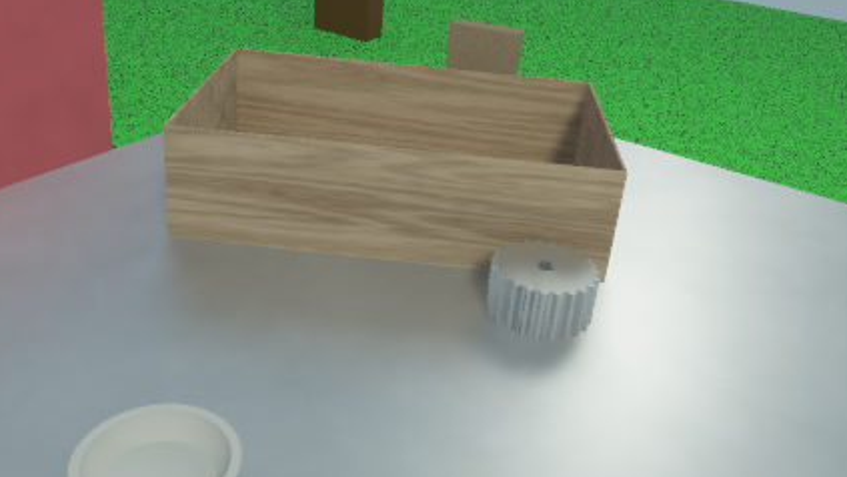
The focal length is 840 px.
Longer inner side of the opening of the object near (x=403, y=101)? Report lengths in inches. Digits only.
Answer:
8.5
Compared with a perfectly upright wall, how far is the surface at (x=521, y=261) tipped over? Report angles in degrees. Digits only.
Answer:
90
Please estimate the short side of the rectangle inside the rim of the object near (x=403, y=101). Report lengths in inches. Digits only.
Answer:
5.1
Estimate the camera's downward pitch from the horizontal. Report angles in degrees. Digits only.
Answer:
29
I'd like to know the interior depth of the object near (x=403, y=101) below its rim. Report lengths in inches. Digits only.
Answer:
2.3
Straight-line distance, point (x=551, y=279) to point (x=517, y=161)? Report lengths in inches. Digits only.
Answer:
2.3
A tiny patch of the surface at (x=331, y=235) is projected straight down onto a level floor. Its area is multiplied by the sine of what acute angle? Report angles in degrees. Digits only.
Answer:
0
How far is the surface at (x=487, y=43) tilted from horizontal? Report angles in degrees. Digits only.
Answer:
90
